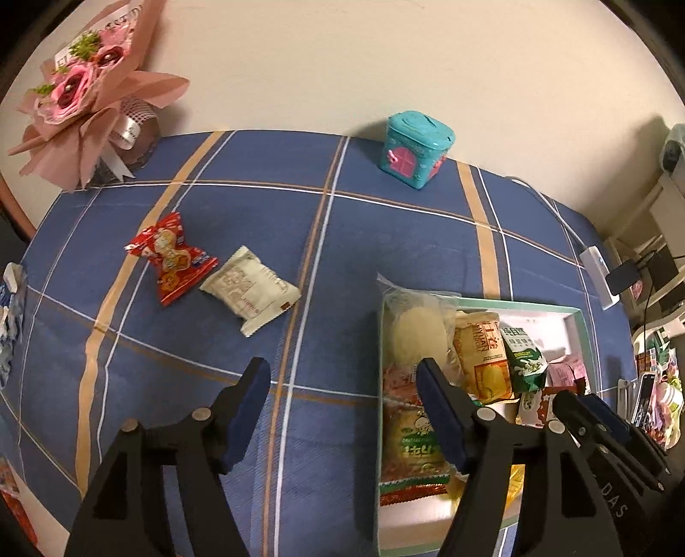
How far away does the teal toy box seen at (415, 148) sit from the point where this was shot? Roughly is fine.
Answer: approx. 276 millimeters
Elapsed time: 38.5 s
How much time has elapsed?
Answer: The elapsed time is 38.5 s.
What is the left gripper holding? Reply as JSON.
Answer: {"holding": null}
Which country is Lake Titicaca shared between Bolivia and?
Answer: Lake Titicaca is shared between Bolivia and Peru.
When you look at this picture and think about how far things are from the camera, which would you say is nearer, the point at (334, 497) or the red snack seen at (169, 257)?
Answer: the point at (334, 497)
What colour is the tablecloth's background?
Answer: Dark blue
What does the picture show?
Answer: Robot grippers reach over a table with a checked cloth, where there are wrapped snacks, a box of packets, a small container and a wrapped bouquet.
